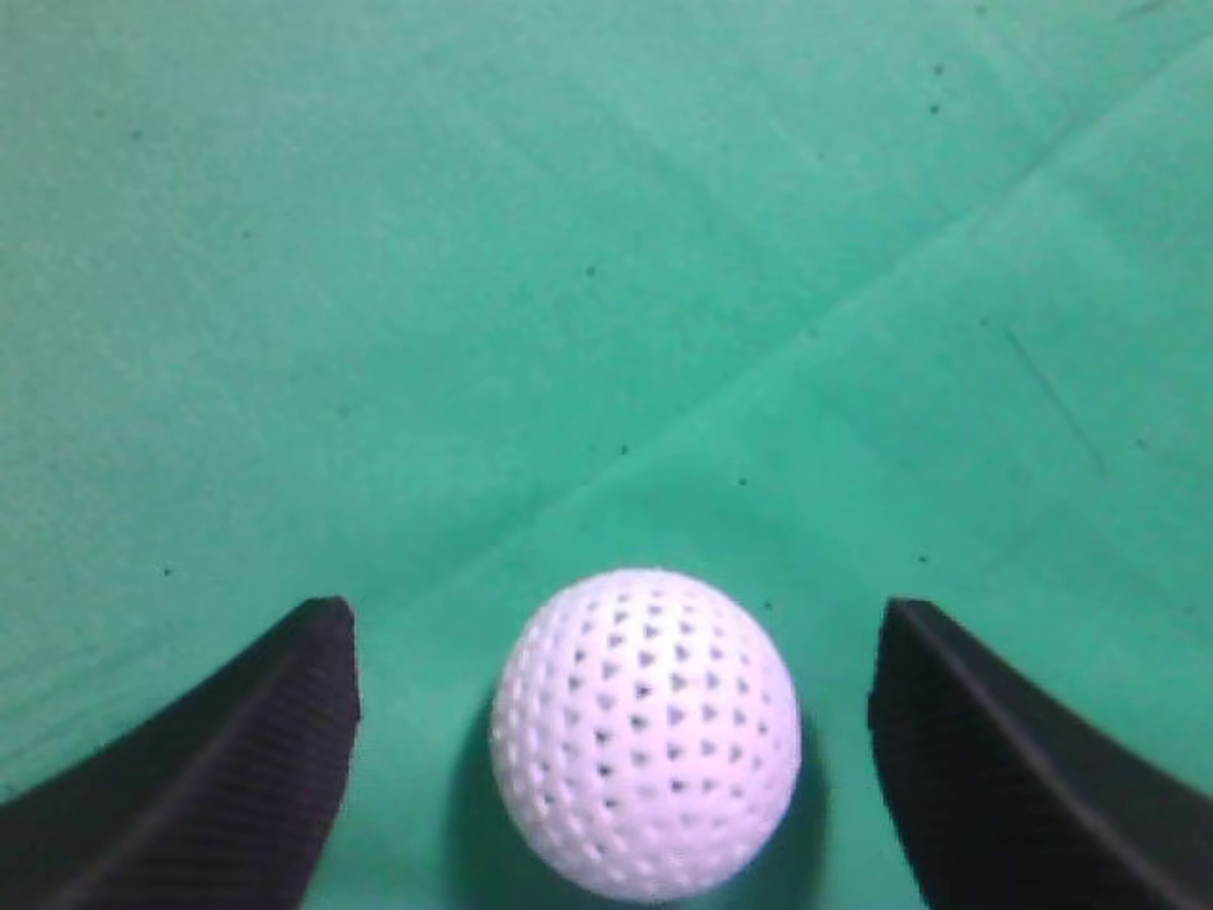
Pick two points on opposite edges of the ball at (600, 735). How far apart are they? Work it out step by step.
Real span ≈ 3.8 cm
Opposite edges: (491, 735), (800, 735)
Span in the image = 800 - 491 = 309 px
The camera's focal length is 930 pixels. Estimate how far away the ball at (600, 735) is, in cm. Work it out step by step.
Distance from the camera = focal length * real span / span in the image = 930 * 3.8 / 309 = 11.4 cm
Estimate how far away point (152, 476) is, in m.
0.138
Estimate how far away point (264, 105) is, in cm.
14.0
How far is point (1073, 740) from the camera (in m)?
0.085
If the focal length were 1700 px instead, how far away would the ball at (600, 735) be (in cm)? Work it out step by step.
Distance from the camera = focal length * real span / span in the image = 1700 * 3.8 / 309 = 20.9 cm
